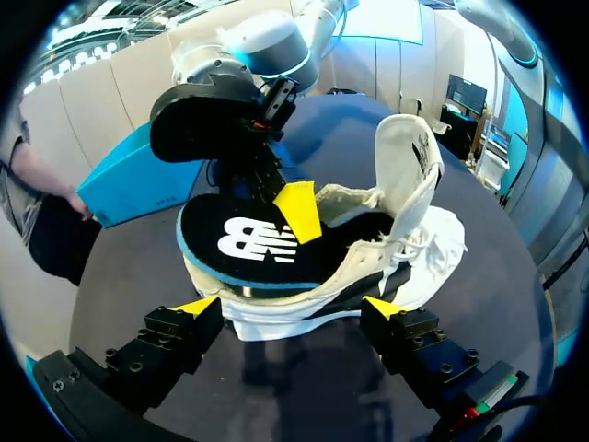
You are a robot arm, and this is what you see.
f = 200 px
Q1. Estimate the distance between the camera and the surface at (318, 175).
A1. 33.5 centimetres

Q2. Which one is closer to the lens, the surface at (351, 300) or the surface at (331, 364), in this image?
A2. the surface at (351, 300)

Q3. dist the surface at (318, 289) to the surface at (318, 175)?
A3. 25.9 centimetres

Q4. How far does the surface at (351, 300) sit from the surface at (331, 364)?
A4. 8.1 centimetres

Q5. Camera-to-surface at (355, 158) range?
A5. 36.0 centimetres

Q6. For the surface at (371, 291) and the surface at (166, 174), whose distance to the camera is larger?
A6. the surface at (166, 174)

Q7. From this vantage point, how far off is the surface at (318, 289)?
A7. 11.0 centimetres

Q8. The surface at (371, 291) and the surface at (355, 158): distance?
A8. 30.1 centimetres

